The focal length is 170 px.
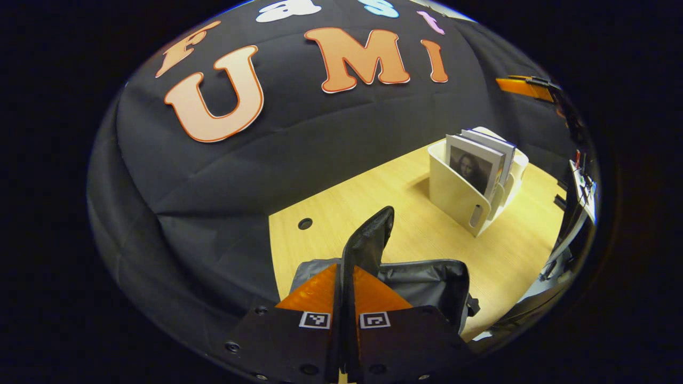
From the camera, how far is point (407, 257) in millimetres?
395

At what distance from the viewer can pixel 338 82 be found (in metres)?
0.453

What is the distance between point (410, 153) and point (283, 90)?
0.650 meters

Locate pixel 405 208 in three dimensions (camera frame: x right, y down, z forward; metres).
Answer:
(0.216, 0.048, 0.533)

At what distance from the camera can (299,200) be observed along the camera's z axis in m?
0.707

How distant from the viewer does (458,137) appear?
340 millimetres

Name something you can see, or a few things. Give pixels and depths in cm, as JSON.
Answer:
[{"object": "wooden table", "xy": [405, 213], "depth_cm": 51.5}, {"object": "open grey schoolbag", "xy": [427, 283], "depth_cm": 30.4}]

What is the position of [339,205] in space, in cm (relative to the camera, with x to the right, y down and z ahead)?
(-0.3, 4.3, 63.1)

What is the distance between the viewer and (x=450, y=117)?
2.265ft

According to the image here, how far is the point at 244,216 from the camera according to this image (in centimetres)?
65.0

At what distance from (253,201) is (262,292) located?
0.485m

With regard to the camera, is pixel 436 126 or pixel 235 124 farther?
pixel 436 126

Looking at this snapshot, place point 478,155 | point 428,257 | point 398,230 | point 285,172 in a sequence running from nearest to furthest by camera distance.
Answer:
point 478,155
point 428,257
point 398,230
point 285,172

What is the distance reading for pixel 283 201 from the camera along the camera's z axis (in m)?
0.682

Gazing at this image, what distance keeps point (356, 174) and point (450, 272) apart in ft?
1.854

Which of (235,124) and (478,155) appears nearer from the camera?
(478,155)

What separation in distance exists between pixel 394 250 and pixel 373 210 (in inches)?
7.17

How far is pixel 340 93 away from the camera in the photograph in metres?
0.485
